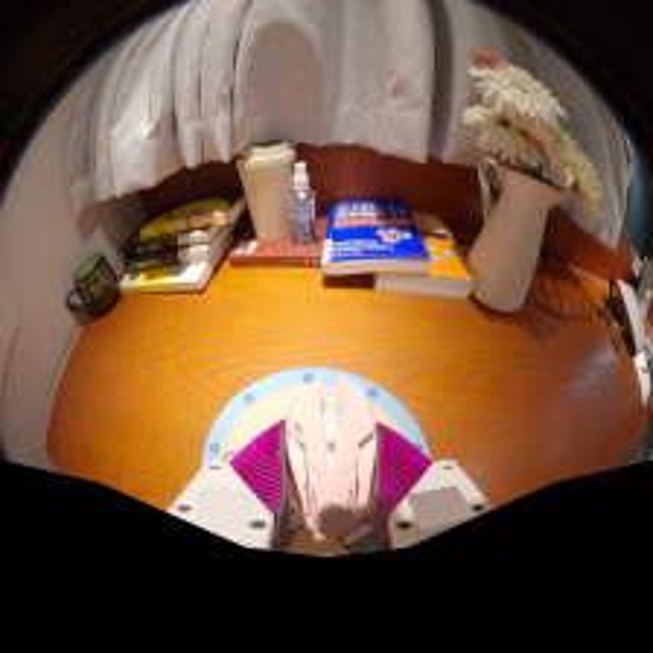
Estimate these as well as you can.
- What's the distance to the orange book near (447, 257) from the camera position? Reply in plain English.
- It's about 35.9 cm away.
